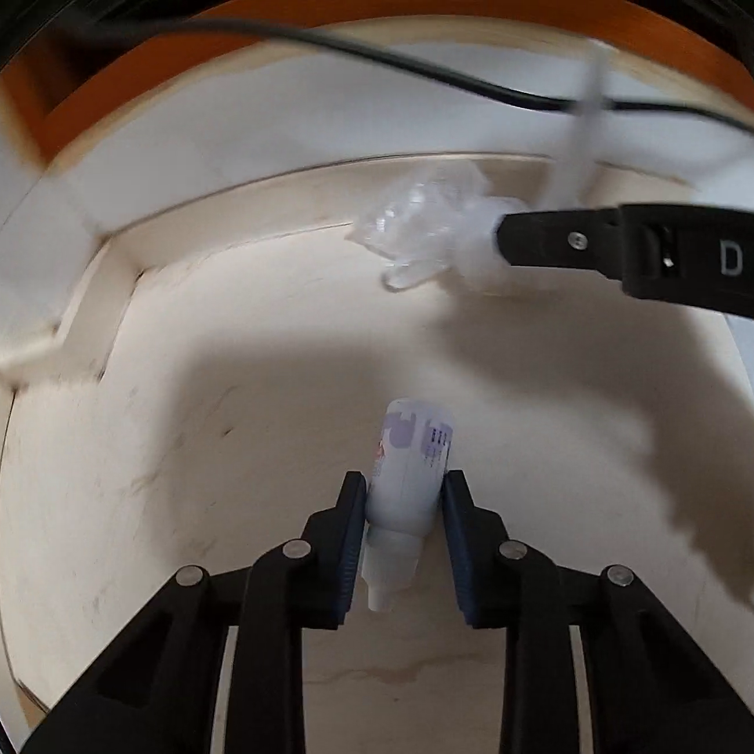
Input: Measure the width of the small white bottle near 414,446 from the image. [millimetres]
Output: 21 mm
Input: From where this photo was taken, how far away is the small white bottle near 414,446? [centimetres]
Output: 10.6 cm
